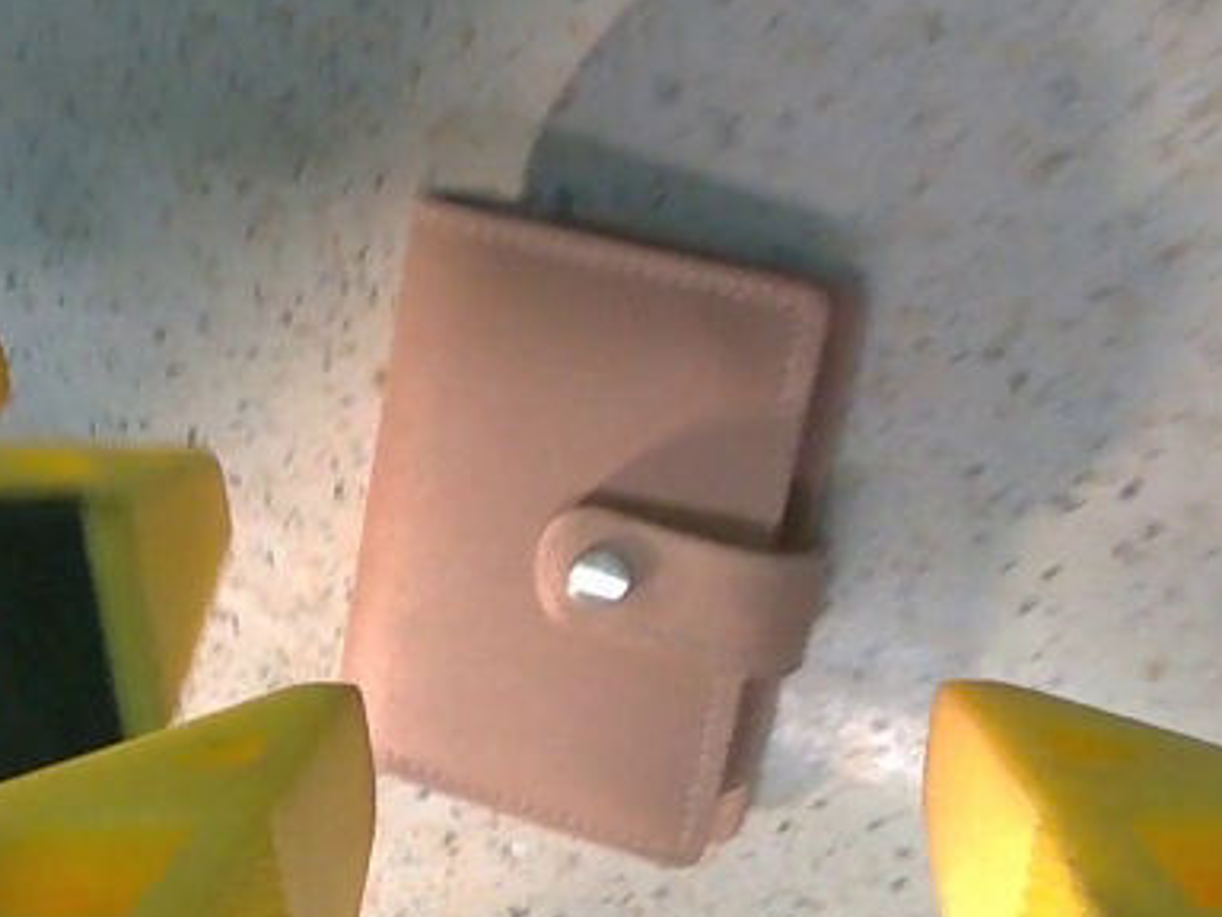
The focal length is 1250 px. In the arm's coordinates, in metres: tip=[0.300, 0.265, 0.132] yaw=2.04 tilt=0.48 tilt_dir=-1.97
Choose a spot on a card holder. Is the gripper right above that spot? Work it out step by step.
Card holder: at (577, 523)
Going straight down, the gripper lands at: (878, 419)
Offset right in the image ~ -0.044 m
Offset up in the image ~ -0.015 m
Image right, in the arm's axes = (cos(yaw), sin(yaw)) = (cos(2.04), sin(2.04)) = (-0.452, 0.892)
Image up, in the arm's axes = (-sin(yaw), cos(yaw)) = (-0.892, -0.452)
Move = offset right * image right + offset up * image up = -0.044 * (-0.452, 0.892) + (-0.015) * (-0.892, -0.452) = (0.033, -0.032) m
Target = tip + move = (0.300, 0.265) + (0.033, -0.032) = (0.333, 0.233) m
Length of the move = sqrt(0.033**2 + (-0.032)**2) = 0.046 m
Lined up (within 0.02 m)? 0.046 >= 0.02, so no
